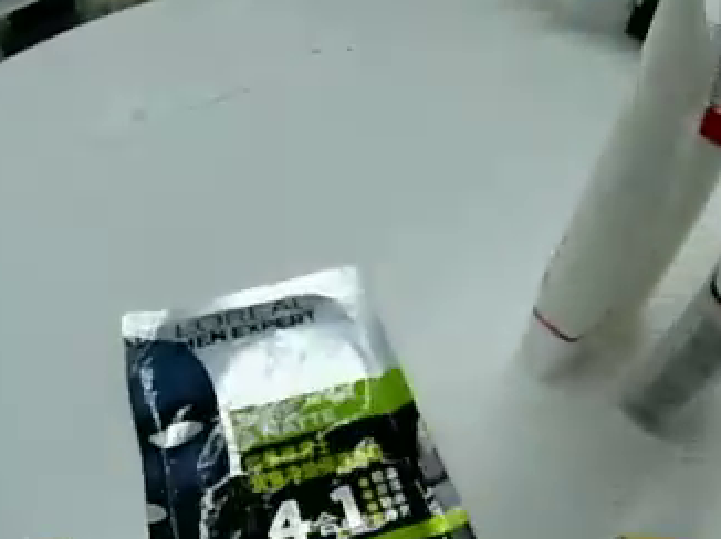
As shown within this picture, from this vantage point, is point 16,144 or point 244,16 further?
point 244,16

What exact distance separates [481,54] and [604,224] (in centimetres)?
43.9

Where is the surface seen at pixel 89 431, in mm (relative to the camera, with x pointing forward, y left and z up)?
(169, 117, -67)

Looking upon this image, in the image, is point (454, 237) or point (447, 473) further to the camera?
point (454, 237)

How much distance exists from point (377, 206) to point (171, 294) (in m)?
0.128

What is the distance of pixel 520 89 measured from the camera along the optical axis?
43.2cm

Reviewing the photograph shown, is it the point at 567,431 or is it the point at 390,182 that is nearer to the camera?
the point at 567,431

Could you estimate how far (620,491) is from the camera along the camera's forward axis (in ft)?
0.526

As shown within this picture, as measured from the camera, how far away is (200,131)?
0.342 metres

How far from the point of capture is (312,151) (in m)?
0.319

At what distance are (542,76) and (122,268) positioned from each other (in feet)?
1.522

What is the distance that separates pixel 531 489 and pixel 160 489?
0.146 m

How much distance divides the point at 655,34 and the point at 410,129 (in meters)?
0.263

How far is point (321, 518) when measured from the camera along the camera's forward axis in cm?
15.0

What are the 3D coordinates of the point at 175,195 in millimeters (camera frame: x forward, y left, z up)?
(282, 116, 50)

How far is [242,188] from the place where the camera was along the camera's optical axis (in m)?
0.287

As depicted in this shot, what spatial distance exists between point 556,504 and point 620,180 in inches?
4.87

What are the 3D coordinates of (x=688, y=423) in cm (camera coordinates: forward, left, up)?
(18.3, -16.7, -6.8)

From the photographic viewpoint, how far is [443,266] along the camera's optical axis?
0.804 feet

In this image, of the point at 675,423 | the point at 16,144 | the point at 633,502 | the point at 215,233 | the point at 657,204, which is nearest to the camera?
the point at 657,204

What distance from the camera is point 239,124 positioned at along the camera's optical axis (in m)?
0.347

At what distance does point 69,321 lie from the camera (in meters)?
0.210

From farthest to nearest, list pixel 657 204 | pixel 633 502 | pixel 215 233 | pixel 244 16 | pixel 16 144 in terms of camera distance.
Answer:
1. pixel 244 16
2. pixel 16 144
3. pixel 215 233
4. pixel 633 502
5. pixel 657 204
